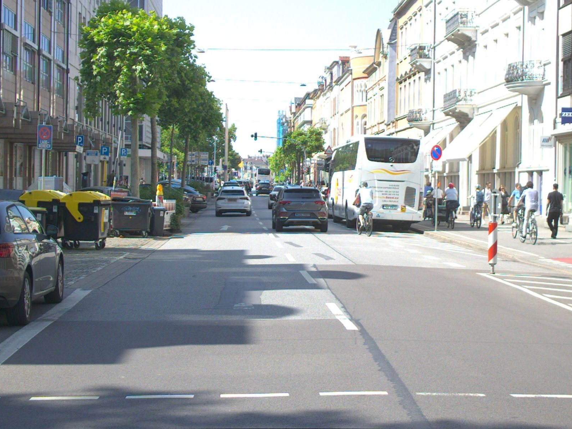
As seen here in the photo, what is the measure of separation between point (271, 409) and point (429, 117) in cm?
6999

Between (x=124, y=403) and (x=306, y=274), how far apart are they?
13.0m

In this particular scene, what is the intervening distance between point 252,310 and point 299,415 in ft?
23.8

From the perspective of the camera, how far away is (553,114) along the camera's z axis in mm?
49254

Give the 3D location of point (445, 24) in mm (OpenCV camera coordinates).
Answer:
(9934, -11703, 76153)

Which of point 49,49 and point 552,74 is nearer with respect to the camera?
point 552,74

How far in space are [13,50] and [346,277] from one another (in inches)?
1550

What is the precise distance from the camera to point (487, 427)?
7964 mm

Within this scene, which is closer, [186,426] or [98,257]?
[186,426]

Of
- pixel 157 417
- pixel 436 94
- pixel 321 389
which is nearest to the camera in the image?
pixel 157 417

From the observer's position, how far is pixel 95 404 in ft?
28.8

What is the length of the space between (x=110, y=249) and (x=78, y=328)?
17128 millimetres

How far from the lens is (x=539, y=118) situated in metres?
51.1

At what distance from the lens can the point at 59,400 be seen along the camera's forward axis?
8.99 meters

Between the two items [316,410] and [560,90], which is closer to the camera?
[316,410]

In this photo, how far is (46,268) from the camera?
13.4m

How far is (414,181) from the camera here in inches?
1758

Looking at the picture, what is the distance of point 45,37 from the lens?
216 feet

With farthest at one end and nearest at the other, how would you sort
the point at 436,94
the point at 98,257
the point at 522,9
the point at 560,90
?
1. the point at 436,94
2. the point at 522,9
3. the point at 560,90
4. the point at 98,257

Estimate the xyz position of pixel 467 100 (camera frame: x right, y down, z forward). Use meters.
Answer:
(9.23, -5.75, 62.35)

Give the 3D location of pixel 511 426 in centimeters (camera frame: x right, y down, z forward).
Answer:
(146, 137, 797)

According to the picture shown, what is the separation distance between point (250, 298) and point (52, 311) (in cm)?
300

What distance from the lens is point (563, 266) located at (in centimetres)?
2688
